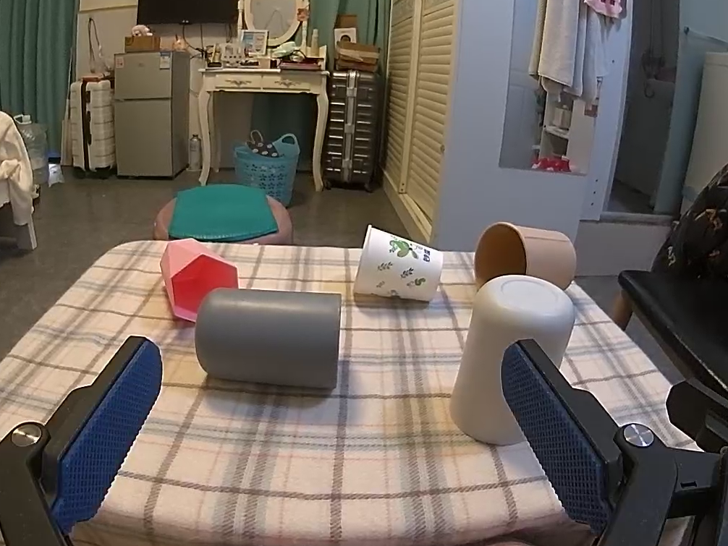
### Suppose the image were accidentally flipped horizontally. Would the pink faceted cup located at (x=195, y=280) then show up to the left or right of the white leaf-print cup located at (x=397, y=273)?
right

### If I'm looking into the lens and want the grey cup located at (x=266, y=338) moved next to the white leaf-print cup located at (x=397, y=273), do I move it to my left or right?
left

